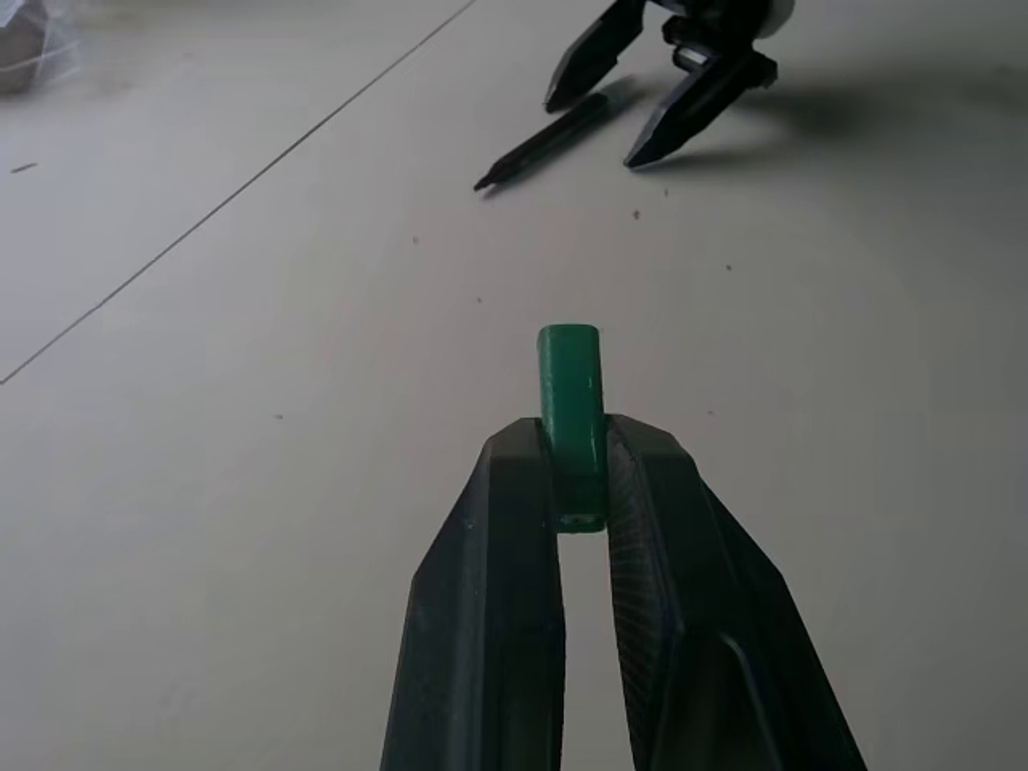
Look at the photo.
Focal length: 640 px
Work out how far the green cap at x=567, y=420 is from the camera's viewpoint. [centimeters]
9.7 centimeters
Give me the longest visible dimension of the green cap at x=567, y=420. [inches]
1.3 inches
